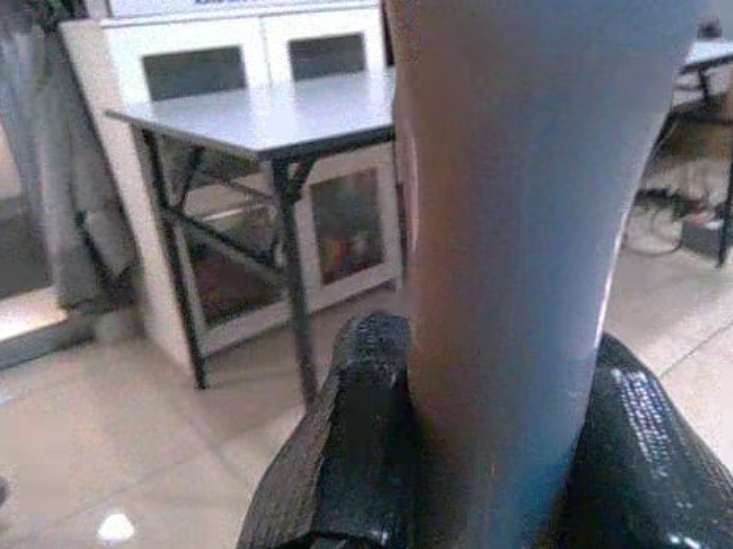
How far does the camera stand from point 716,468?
0.074 meters

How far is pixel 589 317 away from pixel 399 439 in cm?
2.3

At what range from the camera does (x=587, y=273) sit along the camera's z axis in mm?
56

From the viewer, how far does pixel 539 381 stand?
0.059 m

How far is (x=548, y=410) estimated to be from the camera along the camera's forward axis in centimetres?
6.1

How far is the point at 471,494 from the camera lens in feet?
0.224

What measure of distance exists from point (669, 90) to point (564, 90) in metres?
0.013

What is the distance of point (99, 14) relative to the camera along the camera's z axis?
50.91 inches

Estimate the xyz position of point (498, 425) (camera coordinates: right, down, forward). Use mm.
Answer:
(13, 15, 62)

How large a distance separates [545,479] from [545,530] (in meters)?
0.011

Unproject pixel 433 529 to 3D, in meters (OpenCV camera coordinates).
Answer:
(0.008, 0.030, 0.075)

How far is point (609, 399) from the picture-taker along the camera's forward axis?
7.3 cm

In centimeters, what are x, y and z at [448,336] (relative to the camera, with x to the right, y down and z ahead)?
(0.8, 0.6, 6.0)

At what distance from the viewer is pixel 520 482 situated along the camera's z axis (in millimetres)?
66

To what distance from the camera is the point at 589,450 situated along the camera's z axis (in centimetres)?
6.9
